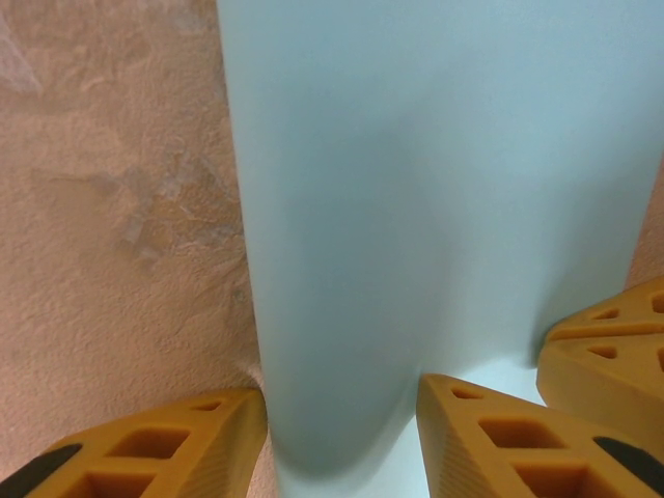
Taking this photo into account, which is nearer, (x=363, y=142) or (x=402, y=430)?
(x=363, y=142)

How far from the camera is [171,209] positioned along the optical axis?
6.9cm

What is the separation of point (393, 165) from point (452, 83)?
1.7cm

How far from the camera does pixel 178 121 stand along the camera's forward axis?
63 millimetres

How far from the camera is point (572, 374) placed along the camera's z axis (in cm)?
8.7

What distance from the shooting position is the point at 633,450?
5.9 cm

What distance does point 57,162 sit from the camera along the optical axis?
2.45 inches

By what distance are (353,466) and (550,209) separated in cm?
7.7

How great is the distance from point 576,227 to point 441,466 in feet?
0.189

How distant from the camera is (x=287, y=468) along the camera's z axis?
99 mm

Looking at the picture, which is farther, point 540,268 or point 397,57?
point 540,268

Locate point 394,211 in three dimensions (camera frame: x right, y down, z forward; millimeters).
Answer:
(12, -7, 75)

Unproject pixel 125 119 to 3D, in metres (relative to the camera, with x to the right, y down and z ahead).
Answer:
(-0.031, -0.019, 0.062)

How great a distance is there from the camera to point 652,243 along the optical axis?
9.4cm

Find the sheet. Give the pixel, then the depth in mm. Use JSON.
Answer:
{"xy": [436, 187], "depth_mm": 75}

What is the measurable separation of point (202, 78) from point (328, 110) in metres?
0.020

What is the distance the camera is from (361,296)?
0.080 m
